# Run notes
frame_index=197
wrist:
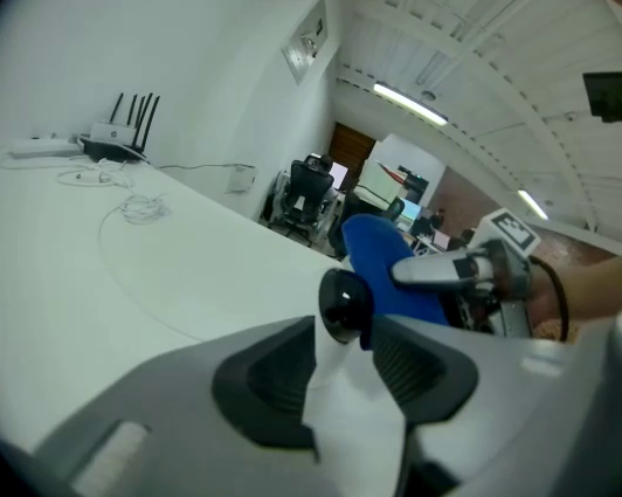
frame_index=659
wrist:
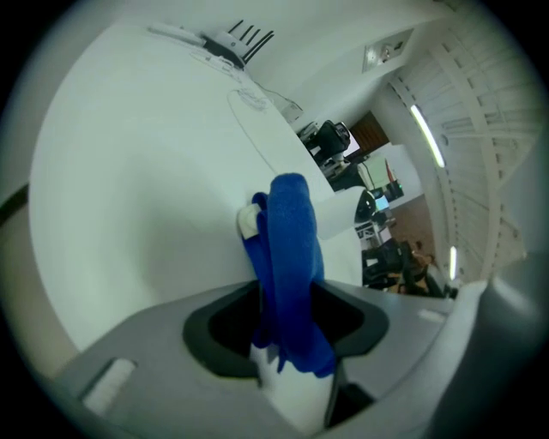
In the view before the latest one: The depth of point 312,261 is 39 cm.
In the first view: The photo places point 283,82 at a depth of 93 cm.
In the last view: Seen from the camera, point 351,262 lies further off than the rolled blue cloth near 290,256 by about 21 cm.
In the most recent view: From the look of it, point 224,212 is 11 cm from the camera.
